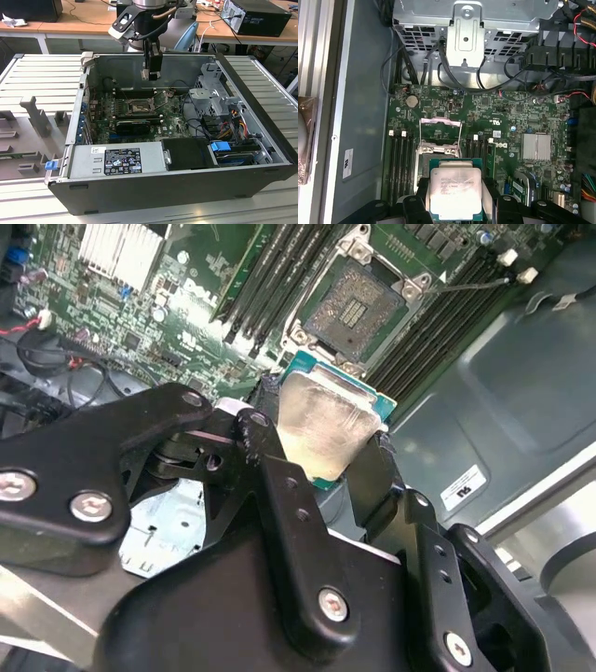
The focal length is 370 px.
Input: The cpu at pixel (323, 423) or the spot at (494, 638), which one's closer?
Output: the spot at (494, 638)
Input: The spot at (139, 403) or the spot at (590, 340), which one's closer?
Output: the spot at (139, 403)
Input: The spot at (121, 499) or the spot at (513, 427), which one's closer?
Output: the spot at (121, 499)
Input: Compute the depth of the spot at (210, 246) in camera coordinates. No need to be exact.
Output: about 25cm
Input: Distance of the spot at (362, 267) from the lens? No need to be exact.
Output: about 25cm
